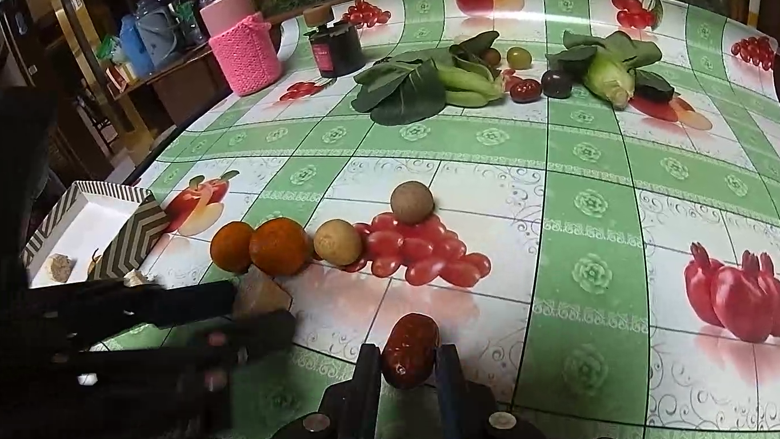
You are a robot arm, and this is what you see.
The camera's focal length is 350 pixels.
If the arm picks up the brown round fruit at pixel (x=410, y=202) and sets it down on the orange at pixel (x=229, y=248), is its sideways motion in the image rightward?
no
After turning the image a quarter turn counterclockwise, would the orange at pixel (x=229, y=248) sit above or below the brown round fruit at pixel (x=410, y=202)?
below
